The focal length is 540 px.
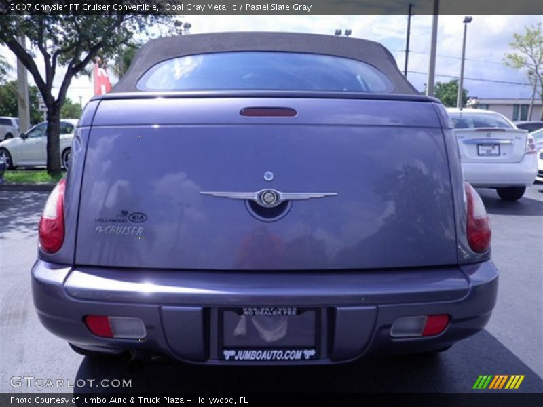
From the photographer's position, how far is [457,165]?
2301 millimetres

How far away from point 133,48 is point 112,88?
11.4 meters

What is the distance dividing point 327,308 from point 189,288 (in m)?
0.54

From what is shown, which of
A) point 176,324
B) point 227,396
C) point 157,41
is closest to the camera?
point 176,324

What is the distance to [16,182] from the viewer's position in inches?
435

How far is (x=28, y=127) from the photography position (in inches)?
912

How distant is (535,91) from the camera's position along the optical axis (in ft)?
124

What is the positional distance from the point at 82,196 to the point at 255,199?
713mm

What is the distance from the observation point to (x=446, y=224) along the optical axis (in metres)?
2.24

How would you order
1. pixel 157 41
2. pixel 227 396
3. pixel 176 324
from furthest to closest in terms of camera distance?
pixel 157 41 > pixel 227 396 > pixel 176 324

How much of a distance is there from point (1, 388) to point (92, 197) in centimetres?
135

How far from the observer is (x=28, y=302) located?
160 inches

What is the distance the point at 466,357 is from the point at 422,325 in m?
1.20

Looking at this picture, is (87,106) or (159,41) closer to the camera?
(87,106)

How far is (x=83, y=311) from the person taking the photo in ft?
6.95

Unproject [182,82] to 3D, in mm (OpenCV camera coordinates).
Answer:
(-494, -671, 2992)

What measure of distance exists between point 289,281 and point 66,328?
928 millimetres

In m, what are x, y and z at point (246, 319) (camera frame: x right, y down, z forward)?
(-0.10, 0.45, 2.12)

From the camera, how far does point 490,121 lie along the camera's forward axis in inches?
361

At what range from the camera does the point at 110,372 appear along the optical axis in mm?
2967

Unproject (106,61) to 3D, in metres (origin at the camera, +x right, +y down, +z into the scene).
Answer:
(-4.48, -3.87, 14.71)

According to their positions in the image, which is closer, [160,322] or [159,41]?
[160,322]

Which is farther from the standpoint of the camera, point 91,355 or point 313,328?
point 91,355
